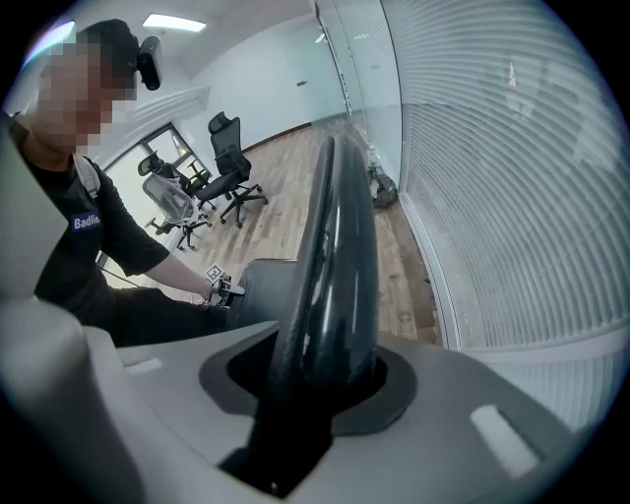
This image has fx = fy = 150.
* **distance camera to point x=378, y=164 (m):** 1.3
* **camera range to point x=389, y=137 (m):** 0.9
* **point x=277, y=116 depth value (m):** 2.6
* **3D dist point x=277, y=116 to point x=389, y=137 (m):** 3.0
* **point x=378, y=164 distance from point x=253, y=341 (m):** 1.6
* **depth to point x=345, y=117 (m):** 2.5
